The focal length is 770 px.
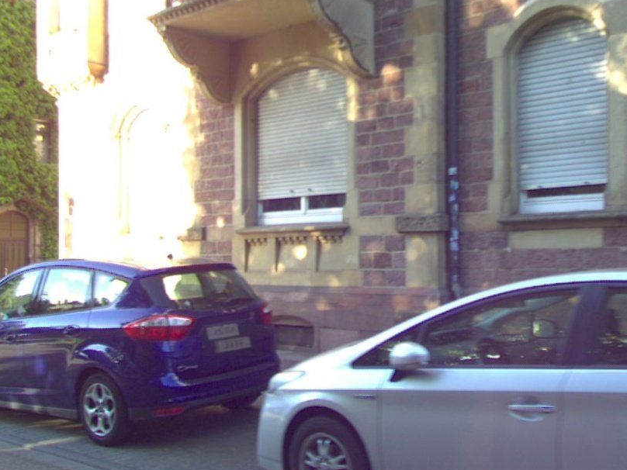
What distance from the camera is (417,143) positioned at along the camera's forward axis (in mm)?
8550

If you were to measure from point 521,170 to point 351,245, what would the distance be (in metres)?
2.16

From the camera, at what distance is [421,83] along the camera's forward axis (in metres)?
8.51

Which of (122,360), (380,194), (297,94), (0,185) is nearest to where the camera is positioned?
(122,360)

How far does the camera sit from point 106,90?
13007 mm

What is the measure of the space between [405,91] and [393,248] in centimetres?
173

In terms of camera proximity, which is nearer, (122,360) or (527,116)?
(122,360)

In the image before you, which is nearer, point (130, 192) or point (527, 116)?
point (527, 116)

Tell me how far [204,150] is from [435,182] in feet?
12.8

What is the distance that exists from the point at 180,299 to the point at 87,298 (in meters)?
0.94

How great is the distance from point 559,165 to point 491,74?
4.00 ft

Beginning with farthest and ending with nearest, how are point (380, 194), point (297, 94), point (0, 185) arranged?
point (0, 185) > point (297, 94) > point (380, 194)

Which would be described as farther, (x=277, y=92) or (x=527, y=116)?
(x=277, y=92)

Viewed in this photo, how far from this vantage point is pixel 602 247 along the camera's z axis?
7400mm

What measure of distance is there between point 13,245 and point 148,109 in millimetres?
19979

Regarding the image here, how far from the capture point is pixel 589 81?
25.3 ft

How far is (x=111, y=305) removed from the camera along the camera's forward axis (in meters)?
6.63

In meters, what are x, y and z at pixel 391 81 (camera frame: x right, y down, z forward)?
(0.90, -1.71, 8.82)

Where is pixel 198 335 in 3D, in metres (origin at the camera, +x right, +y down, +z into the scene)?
(-0.97, 0.83, 6.58)

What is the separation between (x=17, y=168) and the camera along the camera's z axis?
29.8 m

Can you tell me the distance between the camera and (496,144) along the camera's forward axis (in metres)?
8.17

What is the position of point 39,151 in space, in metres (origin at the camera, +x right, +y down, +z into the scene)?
(-11.01, -3.25, 31.65)

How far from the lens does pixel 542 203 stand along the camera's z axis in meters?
8.10
